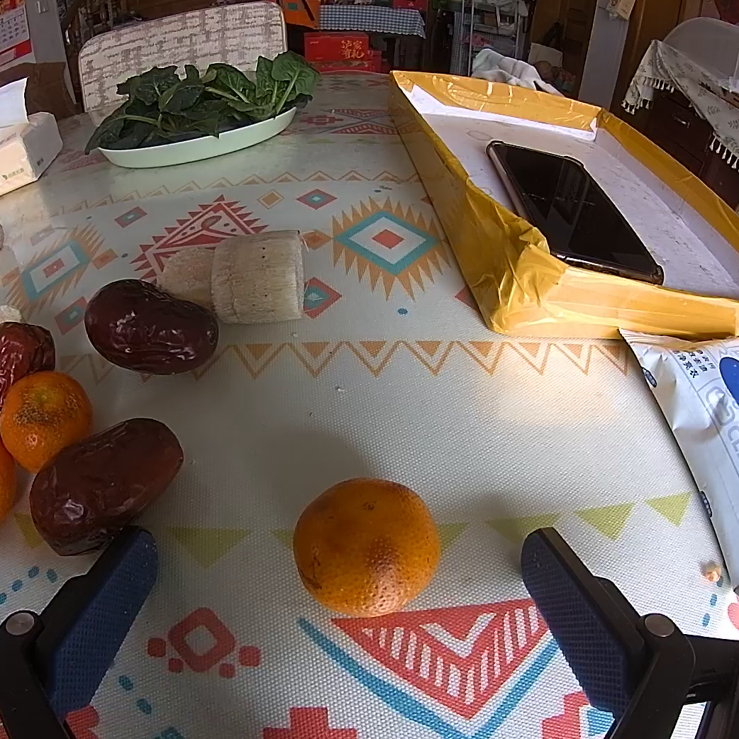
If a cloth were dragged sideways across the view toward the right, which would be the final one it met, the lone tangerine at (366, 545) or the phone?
the phone
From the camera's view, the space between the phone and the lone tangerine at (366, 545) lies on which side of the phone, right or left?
left
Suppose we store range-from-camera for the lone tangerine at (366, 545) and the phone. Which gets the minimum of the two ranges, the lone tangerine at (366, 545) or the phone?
the lone tangerine
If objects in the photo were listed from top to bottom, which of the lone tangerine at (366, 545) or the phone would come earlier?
the phone
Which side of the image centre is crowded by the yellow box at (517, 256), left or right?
right
